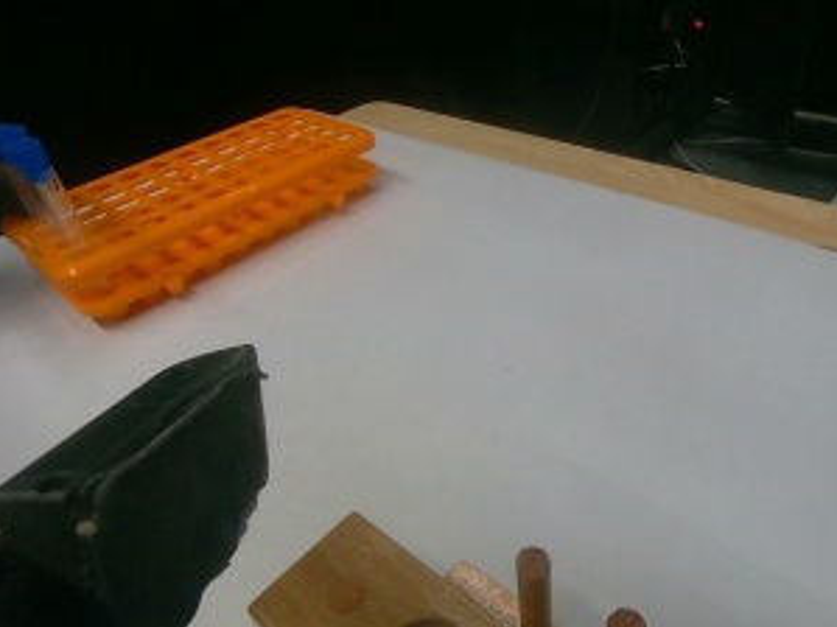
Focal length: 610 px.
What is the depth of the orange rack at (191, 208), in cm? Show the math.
True size: about 23.6 cm
Edges: (47, 275), (370, 134)
Size in the image = sqrt((370 - 47)^2 + (275 - 134)^2) = 352 px
Distance = focal length * true size / size in the image = 610 * 23.6 / 352 = 40.9 cm
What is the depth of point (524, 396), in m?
0.31
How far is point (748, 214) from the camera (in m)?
0.46
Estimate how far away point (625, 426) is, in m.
0.29
